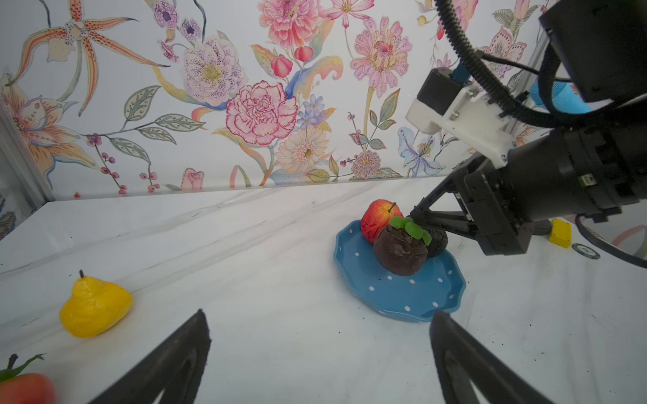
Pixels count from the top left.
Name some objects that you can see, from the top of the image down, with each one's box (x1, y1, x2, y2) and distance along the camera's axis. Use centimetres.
red apple: [361, 199, 404, 244]; 35.5 cm
blue polka dot plate: [334, 220, 466, 322]; 33.4 cm
yellow pear: [59, 271, 133, 338]; 23.1 cm

